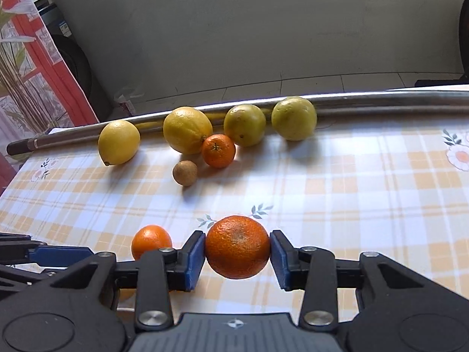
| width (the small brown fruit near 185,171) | 2.6 centimeters |
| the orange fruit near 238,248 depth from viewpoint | 12.4 centimeters |
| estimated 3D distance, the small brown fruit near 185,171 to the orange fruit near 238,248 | 17.2 centimeters |
